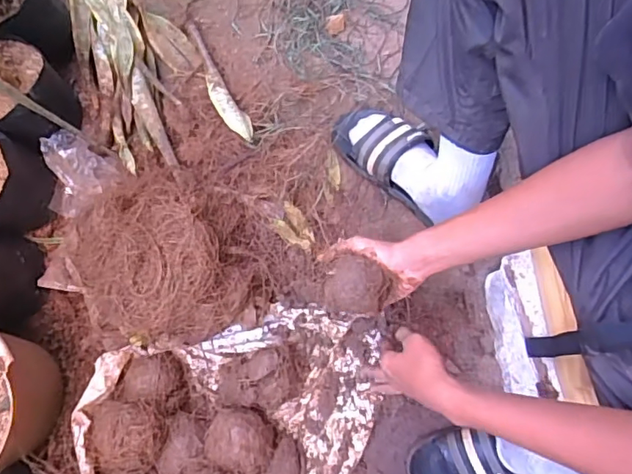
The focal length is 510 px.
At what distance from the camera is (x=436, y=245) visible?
59.8 cm

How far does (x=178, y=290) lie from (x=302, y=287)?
0.194 metres

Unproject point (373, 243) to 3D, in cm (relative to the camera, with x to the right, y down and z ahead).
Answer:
(7.0, 0.9, 63.9)

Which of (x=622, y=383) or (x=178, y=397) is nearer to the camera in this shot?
(x=622, y=383)

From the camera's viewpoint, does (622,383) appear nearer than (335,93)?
Yes

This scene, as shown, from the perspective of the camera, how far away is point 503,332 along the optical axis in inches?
30.30

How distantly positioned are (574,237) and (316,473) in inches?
19.87

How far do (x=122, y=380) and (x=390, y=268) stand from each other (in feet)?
1.453

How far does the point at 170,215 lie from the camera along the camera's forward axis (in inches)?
29.22

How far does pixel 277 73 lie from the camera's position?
90.9cm

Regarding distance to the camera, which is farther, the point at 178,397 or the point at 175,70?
the point at 175,70

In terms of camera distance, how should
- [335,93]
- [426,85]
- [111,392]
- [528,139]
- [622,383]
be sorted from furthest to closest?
[335,93], [111,392], [426,85], [528,139], [622,383]

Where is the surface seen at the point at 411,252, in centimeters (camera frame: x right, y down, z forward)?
(11.2, 1.9, 61.6)

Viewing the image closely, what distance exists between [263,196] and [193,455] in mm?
408

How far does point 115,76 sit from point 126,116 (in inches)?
2.97

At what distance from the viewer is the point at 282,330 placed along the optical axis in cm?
80.1

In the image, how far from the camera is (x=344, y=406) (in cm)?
79.1

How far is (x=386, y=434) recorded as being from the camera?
788mm

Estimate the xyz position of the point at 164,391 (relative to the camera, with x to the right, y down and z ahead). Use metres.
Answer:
(-0.225, 0.229, 0.746)

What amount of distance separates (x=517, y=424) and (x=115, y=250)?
0.566 metres

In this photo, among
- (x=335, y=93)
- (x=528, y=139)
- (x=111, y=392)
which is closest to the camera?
(x=528, y=139)

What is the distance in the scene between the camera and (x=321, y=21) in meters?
0.916

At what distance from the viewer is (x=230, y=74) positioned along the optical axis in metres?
0.911
